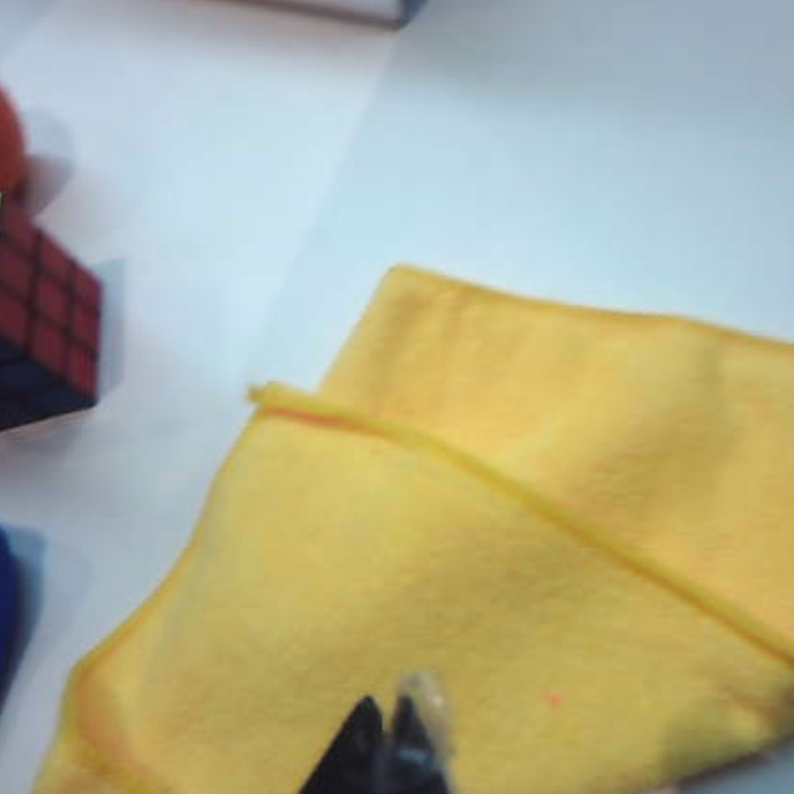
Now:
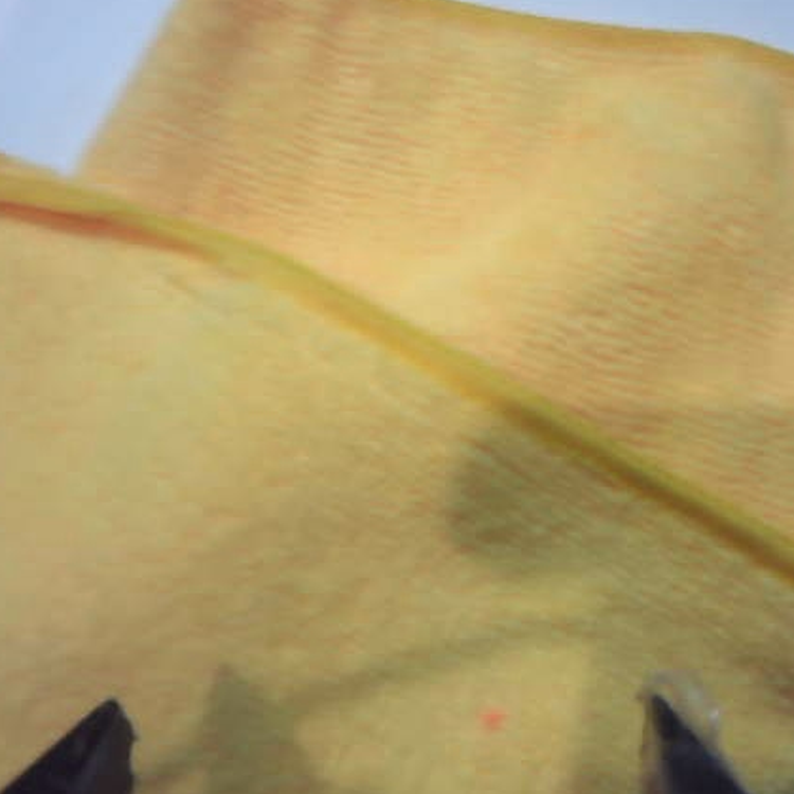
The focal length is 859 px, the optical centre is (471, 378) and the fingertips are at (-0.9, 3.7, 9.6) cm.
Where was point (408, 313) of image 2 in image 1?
[503, 469]
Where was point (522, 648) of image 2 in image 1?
[570, 659]
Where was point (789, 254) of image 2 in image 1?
[723, 439]
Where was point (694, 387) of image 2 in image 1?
[669, 514]
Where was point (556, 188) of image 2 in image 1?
[584, 400]
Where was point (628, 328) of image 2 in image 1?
[629, 479]
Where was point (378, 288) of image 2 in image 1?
[486, 456]
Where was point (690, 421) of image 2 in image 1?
[668, 534]
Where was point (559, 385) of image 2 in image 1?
[589, 511]
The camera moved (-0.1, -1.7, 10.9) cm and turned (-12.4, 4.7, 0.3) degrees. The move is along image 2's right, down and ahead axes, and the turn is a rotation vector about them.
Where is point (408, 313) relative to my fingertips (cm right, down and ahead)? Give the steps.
In image 1: (503, 469)
Lens distortion: small, but there's too little parallax to triangulate reliably
Depth ≈ 14.1 cm
Right of the camera = (x - centre x) · depth / focal length = (408 - 471) · 14.1 / 859 = -1.0 cm
Down from the camera = (y - centre y) · depth / focal length = (313 - 378) · 14.1 / 859 = -1.1 cm
From the fingertips = (right, down, depth) - fingertips = (-1.0, -1.1, 14.1) - (-0.9, 3.7, 9.6) = (-0.1, -4.8, 4.5) cm
Between the fingers? no
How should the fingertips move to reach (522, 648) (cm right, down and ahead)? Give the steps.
In image 1: (570, 659)
Lens distortion: small
Without the rotation = (570, 659) rotated by (12.4, -4.7, -0.3) degrees = (497, 463)
Shift in y = 463 - 648 = -185 px
Pixels from centre = 463 - 378 = 85 px
Depth = (focal length · move down - pixels from centre · move ahead) / shift = (859 · (-1.7) - 85 · 10.9) / (-185) = (-1460.3 - 926.5) / (-185) = -2386.8 / (-185) = 12.9 cm
Right of the camera = (x - centre x) · depth / focal length = (522 - 471) · 12.9 / 859 = 0.8 cm
Down from the camera = (y - centre y) · depth / focal length = (648 - 378) · 12.9 / 859 = 4.1 cm
From the fingertips = (right, down, depth) - fingertips = (0.8, 4.1, 12.9) - (-0.9, 3.7, 9.6) = (1.7, 0.4, 3.3) cm
Between the fingers? no
